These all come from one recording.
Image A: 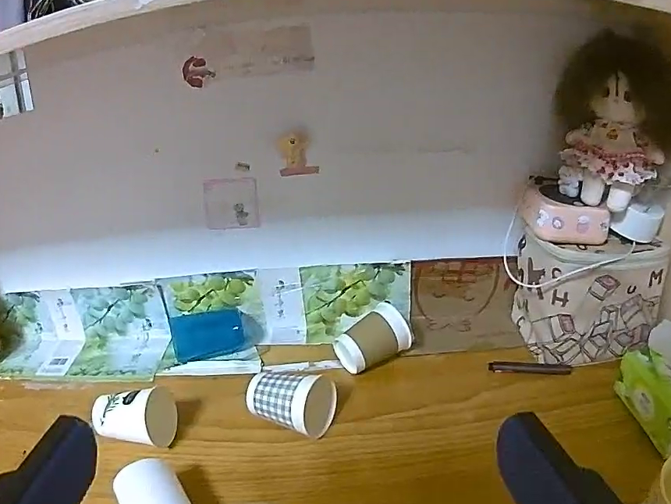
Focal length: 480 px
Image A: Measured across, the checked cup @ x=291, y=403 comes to 63 mm.
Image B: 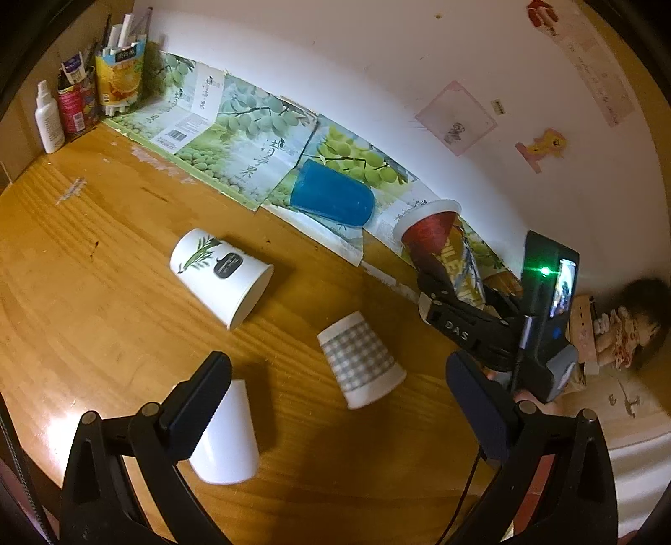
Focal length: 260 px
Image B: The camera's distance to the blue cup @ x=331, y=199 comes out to 311 mm.
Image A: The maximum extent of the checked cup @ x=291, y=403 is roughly 104 mm.
